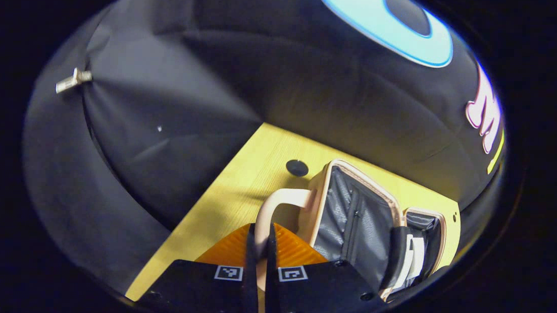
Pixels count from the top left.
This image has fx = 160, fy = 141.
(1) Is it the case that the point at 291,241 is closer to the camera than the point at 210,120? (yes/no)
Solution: yes
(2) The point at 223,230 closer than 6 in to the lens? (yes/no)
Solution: no
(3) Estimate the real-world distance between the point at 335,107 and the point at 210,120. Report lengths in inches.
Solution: 13.2 in
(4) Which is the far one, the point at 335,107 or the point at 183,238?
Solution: the point at 335,107
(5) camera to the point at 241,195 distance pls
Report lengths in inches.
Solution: 12.2 in
